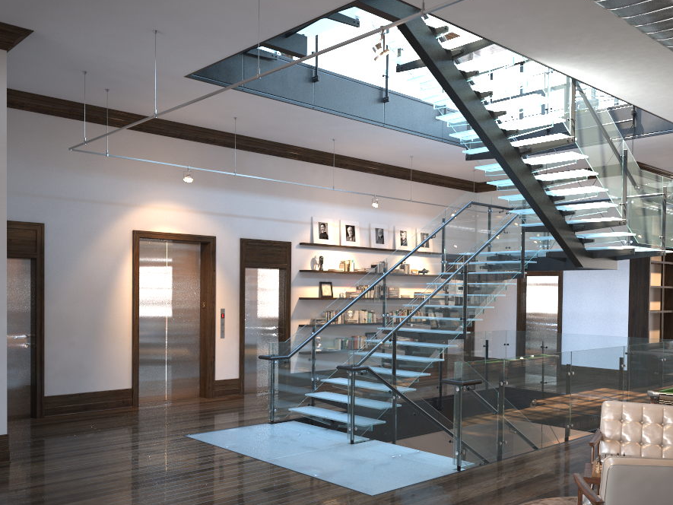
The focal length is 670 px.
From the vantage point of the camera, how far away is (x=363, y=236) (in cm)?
1363

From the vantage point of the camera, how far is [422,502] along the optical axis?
18.4ft

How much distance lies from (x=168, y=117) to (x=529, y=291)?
29.4 feet

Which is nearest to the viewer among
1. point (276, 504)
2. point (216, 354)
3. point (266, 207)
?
point (276, 504)

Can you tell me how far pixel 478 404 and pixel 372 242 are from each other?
7.06 m

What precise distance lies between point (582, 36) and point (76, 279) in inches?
283

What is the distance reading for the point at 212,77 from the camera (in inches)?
341

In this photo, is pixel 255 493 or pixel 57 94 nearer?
pixel 255 493

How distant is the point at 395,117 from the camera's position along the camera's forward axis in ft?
36.0

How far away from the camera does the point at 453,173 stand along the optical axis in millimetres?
14876

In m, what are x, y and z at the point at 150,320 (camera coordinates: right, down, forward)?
(-2.97, 1.09, 10.69)

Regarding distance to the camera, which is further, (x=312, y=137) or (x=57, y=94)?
(x=312, y=137)

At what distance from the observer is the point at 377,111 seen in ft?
35.1

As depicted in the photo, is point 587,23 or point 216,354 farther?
point 216,354

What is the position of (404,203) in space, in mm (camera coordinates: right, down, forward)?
(1457, -1035, 14499)

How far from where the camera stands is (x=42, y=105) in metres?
9.40

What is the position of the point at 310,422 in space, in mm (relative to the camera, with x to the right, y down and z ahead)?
(-372, 2444, 9544)

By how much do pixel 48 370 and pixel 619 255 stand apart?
8357 millimetres

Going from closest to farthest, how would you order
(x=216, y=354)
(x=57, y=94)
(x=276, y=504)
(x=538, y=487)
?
(x=276, y=504), (x=538, y=487), (x=57, y=94), (x=216, y=354)

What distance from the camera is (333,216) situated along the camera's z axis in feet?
42.9

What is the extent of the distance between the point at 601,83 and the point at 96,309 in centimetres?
748

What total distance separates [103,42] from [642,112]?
27.9 ft

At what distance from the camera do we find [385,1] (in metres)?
7.26
